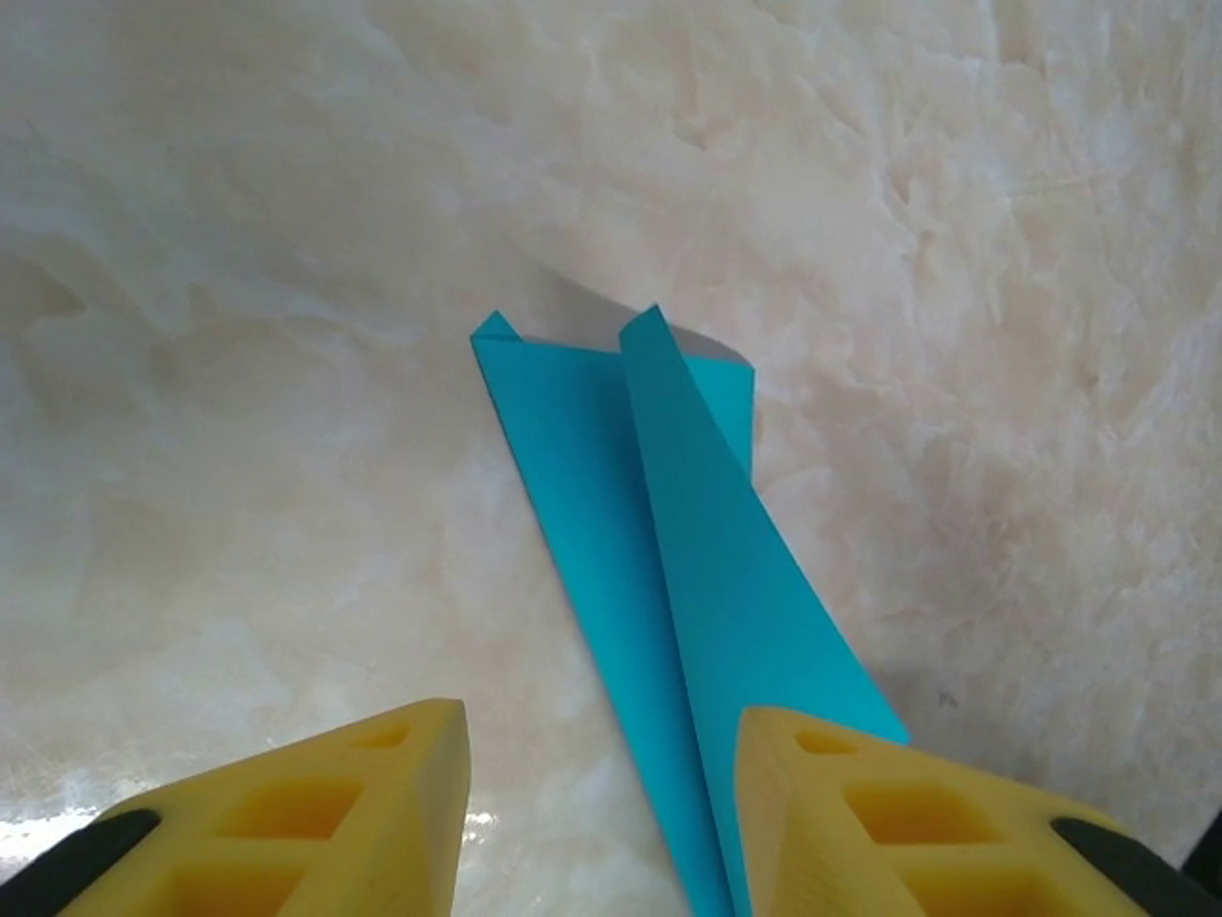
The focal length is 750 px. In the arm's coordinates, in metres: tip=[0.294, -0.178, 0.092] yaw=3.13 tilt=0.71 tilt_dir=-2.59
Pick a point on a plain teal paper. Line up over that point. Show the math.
Plain teal paper: pixel (558, 396)
Where the gripper would land: (382, 597)
Gap right in the image ~ 0.042 m
Gap up in the image ~ 0.041 m
Image right, in the arm's axes = (cos(yaw), sin(yaw)) = (cos(3.13), sin(3.13)) = (-1.000, 0.012)
Image up, in the arm's axes = (-sin(yaw), cos(yaw)) = (-0.012, -1.000)
Move = gap right * image right + gap up * image up = 0.042 * (-1.000, 0.012) + 0.041 * (-0.012, -1.000) = (-0.042, -0.040) m
New position = tip + move = (0.294, -0.178) + (-0.042, -0.040) = (0.252, -0.218) m
Distance to move = sqrt((-0.042)**2 + (-0.040)**2) = 0.058 m
Lined up before the move (within 0.02 m)? 0.058 >= 0.02, so no
